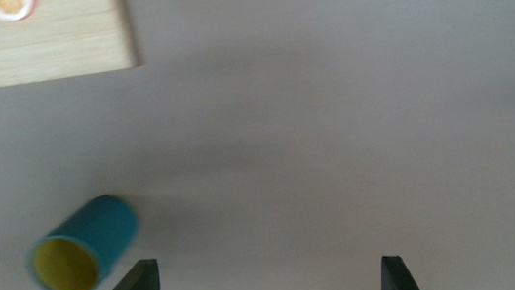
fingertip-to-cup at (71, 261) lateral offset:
Left 25.4 centimeters.
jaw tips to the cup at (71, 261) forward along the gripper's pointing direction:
27.0 centimeters.
